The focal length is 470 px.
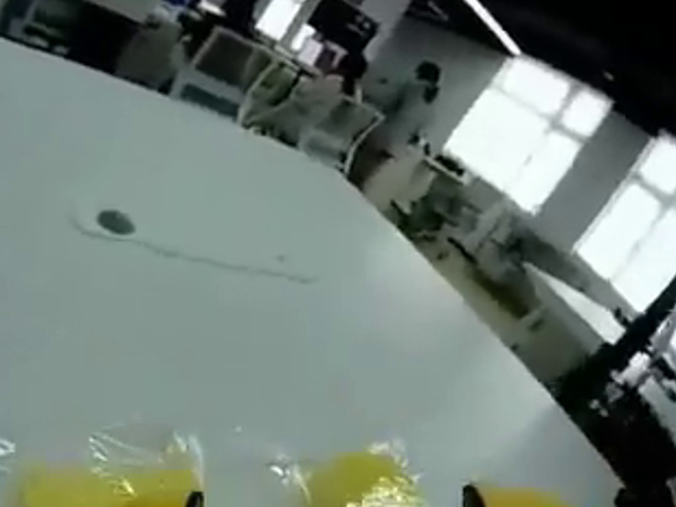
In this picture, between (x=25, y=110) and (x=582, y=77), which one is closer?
(x=25, y=110)

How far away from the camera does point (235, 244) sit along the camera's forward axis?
0.545m

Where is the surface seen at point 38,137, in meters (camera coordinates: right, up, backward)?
(-0.360, 0.145, -0.466)

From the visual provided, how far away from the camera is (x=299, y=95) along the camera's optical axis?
3286 mm

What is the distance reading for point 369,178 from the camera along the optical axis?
13.129 ft

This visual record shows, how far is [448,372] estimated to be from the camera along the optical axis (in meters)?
0.591

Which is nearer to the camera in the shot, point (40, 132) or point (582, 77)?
point (40, 132)

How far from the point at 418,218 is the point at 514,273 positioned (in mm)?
1194

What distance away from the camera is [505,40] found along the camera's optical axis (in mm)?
5236

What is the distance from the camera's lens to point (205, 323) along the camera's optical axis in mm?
384

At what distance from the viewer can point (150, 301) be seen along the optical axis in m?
0.363

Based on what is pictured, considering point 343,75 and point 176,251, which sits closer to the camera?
point 176,251

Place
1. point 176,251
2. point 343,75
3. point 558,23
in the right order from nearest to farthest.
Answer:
point 176,251, point 343,75, point 558,23

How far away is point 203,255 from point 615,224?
503.7 cm

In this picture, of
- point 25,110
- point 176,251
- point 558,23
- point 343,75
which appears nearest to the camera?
point 176,251

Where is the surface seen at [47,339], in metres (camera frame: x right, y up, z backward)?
(-0.193, -0.054, -0.261)

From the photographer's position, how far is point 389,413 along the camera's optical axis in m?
0.429

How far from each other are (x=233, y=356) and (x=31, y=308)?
168 mm

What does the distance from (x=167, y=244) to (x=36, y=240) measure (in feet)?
0.476

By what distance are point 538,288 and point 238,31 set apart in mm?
2182

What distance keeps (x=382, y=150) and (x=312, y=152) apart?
2.673 ft

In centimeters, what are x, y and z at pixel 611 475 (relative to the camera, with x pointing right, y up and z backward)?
(45.1, -35.7, -60.3)

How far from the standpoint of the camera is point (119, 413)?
25.3cm
